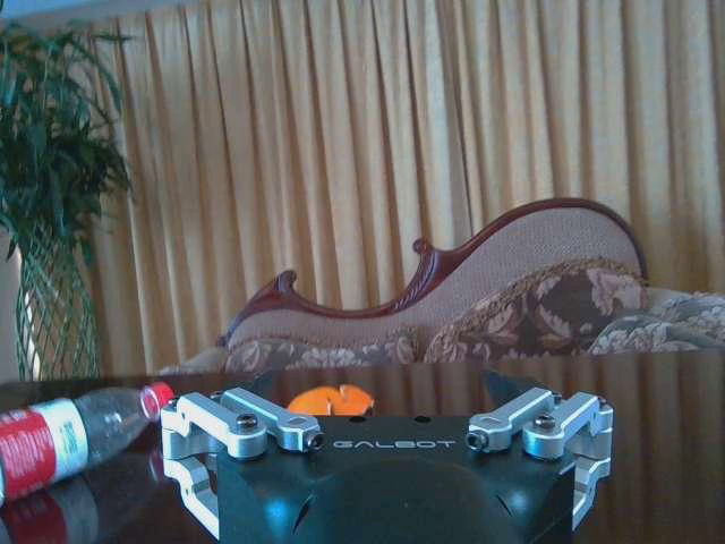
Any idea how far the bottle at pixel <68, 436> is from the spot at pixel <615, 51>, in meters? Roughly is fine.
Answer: 2.55 meters
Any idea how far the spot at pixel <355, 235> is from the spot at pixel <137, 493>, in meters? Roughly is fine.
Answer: 2.02 meters
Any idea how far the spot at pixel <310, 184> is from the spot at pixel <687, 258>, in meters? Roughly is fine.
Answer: 1.89 meters
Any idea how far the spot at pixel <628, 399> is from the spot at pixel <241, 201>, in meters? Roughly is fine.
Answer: 2.25 meters
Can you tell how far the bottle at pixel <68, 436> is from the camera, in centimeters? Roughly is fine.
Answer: 35 centimeters
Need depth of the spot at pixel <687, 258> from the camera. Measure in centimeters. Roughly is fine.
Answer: 211 centimeters
